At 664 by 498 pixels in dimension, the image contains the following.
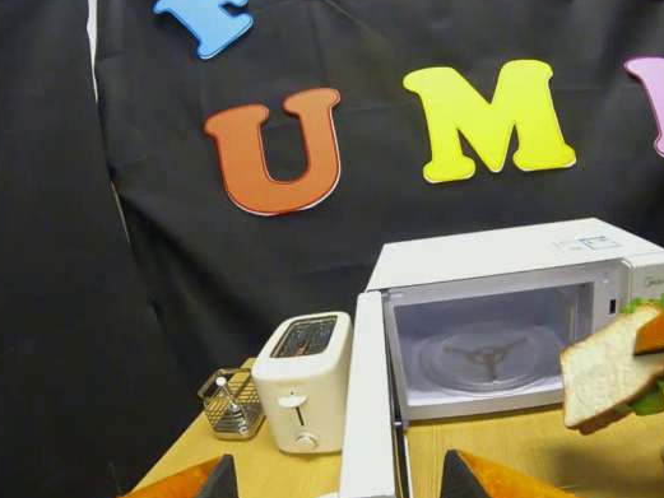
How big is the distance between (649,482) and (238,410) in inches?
23.16

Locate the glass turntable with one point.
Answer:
(483, 354)

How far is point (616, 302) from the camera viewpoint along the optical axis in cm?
42.7

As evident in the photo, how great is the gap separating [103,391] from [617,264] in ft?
3.252

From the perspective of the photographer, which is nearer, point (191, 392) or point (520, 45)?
point (520, 45)

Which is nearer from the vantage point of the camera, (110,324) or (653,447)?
(653,447)

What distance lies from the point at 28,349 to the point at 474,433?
0.828 meters

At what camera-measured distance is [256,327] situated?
934 millimetres

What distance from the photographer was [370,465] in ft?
0.618

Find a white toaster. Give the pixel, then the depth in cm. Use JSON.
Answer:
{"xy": [303, 380], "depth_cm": 47.6}

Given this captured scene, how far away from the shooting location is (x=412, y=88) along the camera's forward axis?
81.0 centimetres

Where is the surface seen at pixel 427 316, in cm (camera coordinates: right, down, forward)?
(16.0, 12.6, 65.7)

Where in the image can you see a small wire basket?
[231,404]

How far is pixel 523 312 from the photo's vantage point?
631 millimetres

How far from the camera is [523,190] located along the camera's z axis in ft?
2.677

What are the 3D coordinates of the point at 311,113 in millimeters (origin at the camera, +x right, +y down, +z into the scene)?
(-45, -335, 844)

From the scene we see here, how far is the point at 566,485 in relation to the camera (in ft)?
1.108

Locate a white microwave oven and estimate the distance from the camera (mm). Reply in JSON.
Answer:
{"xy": [515, 315], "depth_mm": 636}

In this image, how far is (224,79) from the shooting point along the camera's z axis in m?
0.846

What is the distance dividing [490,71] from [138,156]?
0.830 meters

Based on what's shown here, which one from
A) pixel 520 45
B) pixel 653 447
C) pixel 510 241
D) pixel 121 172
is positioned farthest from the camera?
pixel 121 172
